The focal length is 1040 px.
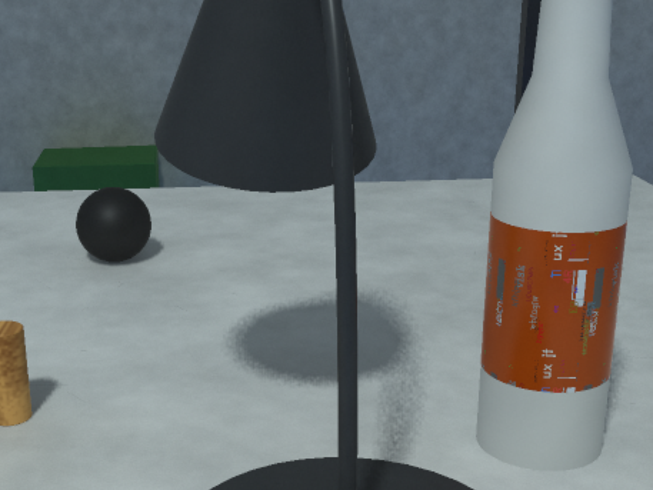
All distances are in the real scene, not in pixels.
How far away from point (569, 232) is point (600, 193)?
2.1cm

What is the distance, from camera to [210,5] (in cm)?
43.1

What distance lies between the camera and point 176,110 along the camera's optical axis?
448 mm

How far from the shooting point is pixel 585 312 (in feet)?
1.523

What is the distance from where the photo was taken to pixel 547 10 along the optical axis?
44.9cm

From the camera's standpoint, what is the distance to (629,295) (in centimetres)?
72.3

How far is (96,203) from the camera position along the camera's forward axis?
758mm

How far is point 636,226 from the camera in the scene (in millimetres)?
889

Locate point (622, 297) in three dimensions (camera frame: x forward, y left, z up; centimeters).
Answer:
(71.7, -20.0, -3.6)

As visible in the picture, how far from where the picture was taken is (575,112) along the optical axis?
447 millimetres

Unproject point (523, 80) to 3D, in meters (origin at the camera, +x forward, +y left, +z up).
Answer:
(2.093, -0.386, 0.322)

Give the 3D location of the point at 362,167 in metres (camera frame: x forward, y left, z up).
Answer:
(0.458, -0.015, 0.034)

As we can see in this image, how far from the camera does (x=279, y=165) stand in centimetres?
43.4
